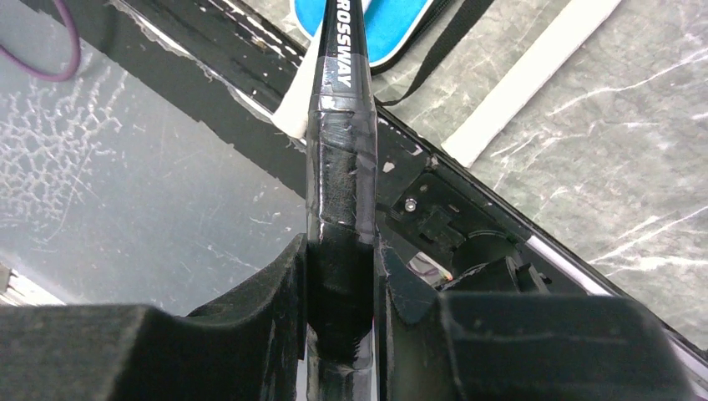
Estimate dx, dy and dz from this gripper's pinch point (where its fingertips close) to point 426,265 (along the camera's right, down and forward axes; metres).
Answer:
(0.073, 0.049, 0.221)

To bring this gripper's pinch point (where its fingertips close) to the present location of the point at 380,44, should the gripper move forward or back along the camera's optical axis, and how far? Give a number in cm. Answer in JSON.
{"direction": "forward", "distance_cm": 13.7}

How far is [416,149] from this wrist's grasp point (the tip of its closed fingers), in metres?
0.20

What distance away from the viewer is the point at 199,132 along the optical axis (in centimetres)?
36.7

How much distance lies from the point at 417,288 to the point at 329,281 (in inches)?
1.83

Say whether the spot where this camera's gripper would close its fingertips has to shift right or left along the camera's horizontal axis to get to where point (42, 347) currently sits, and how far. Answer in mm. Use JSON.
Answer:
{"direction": "left", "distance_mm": 22}

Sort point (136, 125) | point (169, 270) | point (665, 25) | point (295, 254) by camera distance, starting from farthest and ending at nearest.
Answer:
point (169, 270) → point (136, 125) → point (665, 25) → point (295, 254)

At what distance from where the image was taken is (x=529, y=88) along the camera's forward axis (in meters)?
0.27

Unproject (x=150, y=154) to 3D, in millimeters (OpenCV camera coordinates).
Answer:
(-228, -48, 391)

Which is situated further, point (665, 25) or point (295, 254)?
point (665, 25)

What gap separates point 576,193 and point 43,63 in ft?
1.78

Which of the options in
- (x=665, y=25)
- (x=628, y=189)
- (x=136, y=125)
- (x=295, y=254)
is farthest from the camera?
(x=136, y=125)

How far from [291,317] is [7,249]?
635 mm

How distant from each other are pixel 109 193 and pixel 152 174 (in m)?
0.07

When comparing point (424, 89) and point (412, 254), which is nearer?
point (424, 89)

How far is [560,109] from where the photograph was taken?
0.29 metres

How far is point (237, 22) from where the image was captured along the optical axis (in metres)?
0.32

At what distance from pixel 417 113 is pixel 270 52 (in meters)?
0.14

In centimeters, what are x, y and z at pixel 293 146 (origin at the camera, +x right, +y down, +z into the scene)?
(-6.5, -5.0, 35.0)

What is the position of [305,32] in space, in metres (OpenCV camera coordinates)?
(-0.044, -0.135, 0.293)

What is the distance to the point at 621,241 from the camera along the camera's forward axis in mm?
325

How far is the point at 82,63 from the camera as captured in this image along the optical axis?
36.6cm

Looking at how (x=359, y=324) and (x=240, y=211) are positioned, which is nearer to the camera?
(x=359, y=324)

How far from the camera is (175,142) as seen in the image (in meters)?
0.38

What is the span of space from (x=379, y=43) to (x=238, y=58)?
0.14 meters

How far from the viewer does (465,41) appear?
0.949ft

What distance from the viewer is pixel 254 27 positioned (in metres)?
0.32
